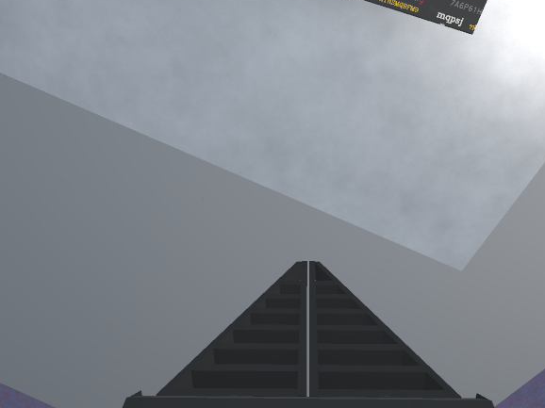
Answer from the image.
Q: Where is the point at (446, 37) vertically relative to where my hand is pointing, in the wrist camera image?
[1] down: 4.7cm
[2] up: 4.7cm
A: [2]
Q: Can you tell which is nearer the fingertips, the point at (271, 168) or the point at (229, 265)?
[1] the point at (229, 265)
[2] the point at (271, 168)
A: [2]
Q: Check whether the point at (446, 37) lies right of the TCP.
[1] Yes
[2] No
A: [1]
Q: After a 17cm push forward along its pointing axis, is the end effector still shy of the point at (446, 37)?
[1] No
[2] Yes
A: [2]
